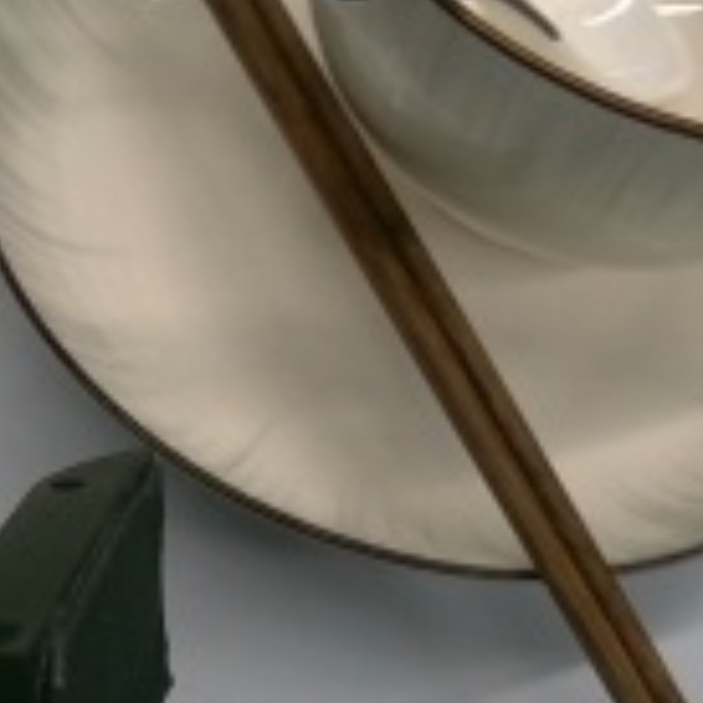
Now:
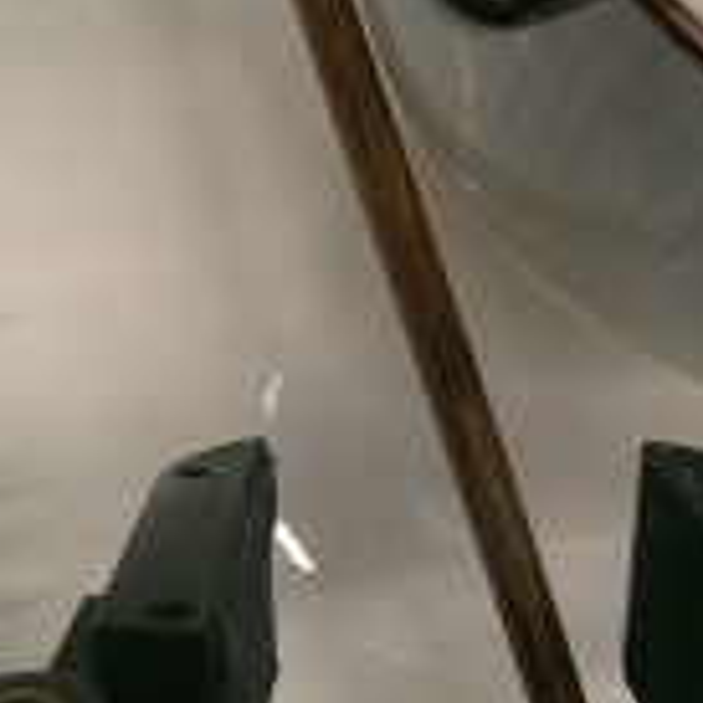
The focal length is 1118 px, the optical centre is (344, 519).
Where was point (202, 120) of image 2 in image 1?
[228, 138]
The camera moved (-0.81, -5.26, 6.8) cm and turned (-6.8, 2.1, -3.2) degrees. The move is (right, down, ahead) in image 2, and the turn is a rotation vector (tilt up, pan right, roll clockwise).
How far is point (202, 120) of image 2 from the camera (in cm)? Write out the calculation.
In image 1: (228, 138)
Lens distortion: small
With the camera's turn undone = (228, 138) rotated by (6.8, -2.1, 3.2) degrees = (206, -27)
Shift in y = -27 - 120 = -147 px
Pixels from centre = -27 - 519 = -546 px
Depth = (focal length · move down - pixels from centre · move ahead) / shift = (1118 · (-5.26) - (-546) · 6.8) / (-147) = (-5880.68 - (-3712.8)) / (-147) = -2167.88 / (-147) = 14.7 cm
